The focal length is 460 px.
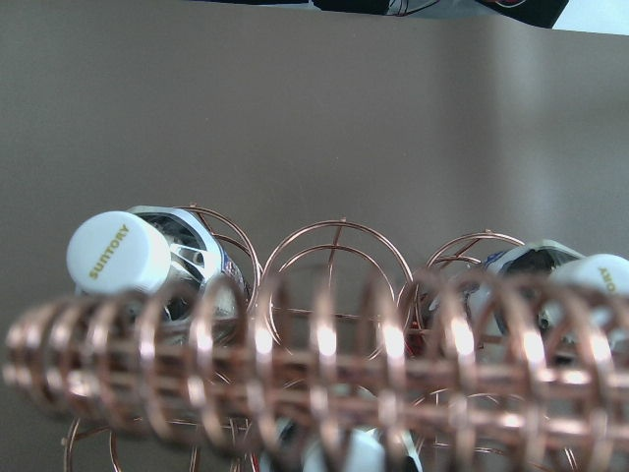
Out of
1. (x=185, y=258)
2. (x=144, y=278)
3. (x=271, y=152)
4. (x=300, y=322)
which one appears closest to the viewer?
(x=144, y=278)

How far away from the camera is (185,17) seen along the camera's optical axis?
0.439m

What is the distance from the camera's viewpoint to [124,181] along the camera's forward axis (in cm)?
39.0

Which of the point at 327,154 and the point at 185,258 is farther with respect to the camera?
the point at 327,154

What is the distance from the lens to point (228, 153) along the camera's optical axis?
0.401 m

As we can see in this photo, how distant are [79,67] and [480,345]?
414mm

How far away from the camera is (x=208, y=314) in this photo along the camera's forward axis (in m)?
0.144

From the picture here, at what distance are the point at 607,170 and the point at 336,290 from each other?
0.881ft

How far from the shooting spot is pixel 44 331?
145mm

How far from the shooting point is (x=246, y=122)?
41.0cm

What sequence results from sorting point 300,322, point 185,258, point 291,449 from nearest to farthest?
point 185,258 → point 291,449 → point 300,322

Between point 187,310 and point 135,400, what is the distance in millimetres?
65

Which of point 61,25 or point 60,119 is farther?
point 61,25

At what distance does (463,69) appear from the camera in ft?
1.419

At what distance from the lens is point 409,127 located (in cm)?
41.3

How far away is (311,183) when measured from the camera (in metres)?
0.395

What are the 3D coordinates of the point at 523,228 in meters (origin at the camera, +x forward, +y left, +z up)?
(0.390, -0.178, 0.009)

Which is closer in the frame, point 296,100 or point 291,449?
point 291,449

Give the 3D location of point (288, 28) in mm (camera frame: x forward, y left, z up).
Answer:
(439, 25, 202)

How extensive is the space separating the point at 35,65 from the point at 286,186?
26.1 cm

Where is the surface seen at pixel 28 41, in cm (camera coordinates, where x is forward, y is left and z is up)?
(42.6, 26.9, 18.5)

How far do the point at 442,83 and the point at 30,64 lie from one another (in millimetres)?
382

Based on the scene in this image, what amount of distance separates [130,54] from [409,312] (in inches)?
13.51
